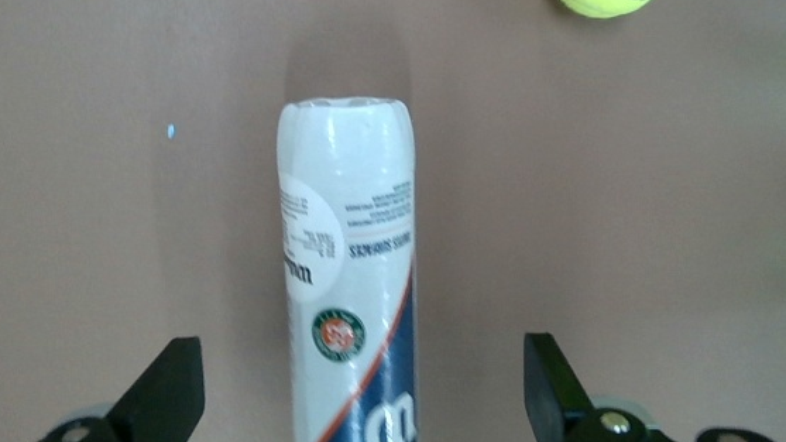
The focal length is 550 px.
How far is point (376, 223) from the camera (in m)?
0.274
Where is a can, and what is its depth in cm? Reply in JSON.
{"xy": [345, 148], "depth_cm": 26.9}
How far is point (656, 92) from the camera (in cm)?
38.1
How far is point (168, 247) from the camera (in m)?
0.324
